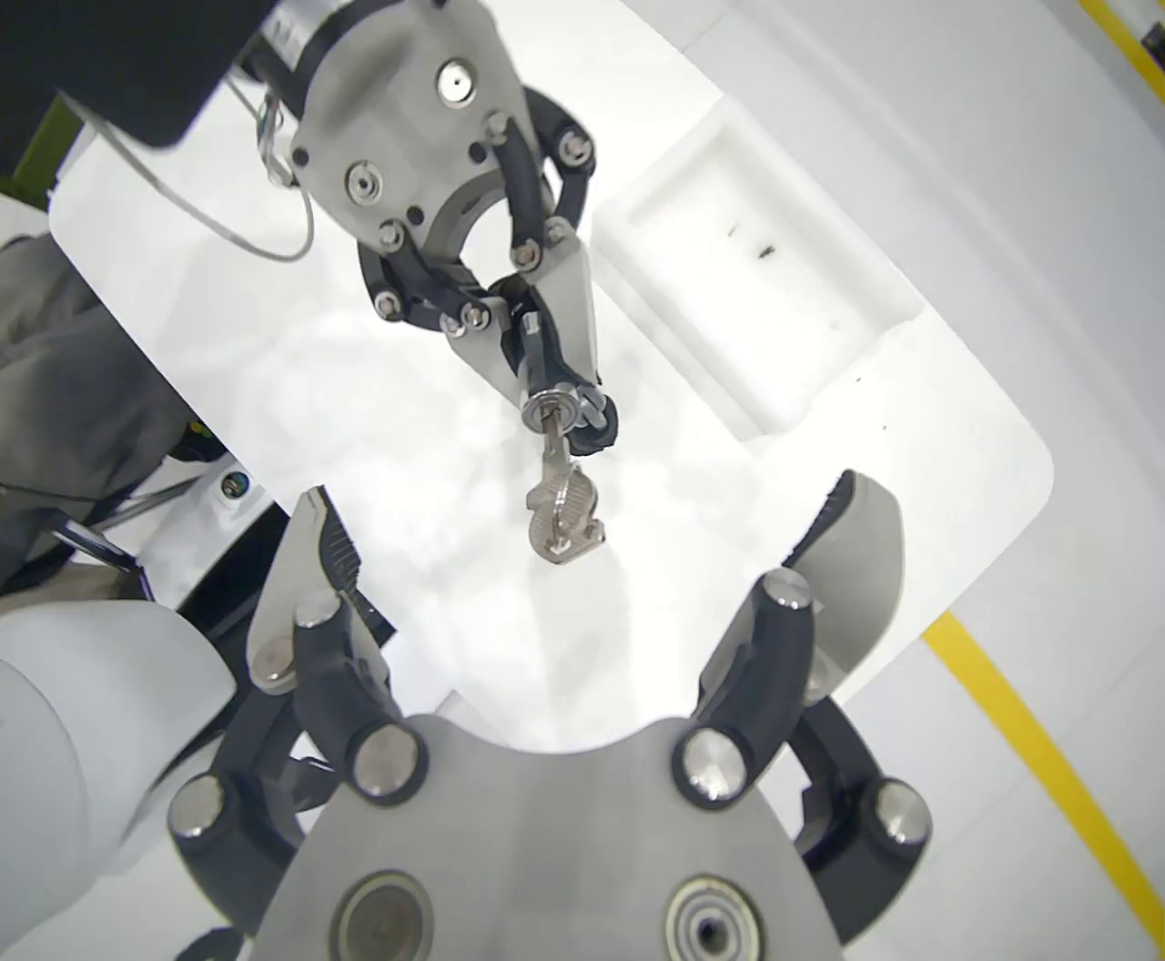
If one arm comes in from the left edge of the photo and another from the right, which arm is nearer to the white foam tray @ (774, 300), right or left?
right

If this image were split down the middle into two tiles, which tile would hold the white foam tray @ (774, 300), left or right?
right

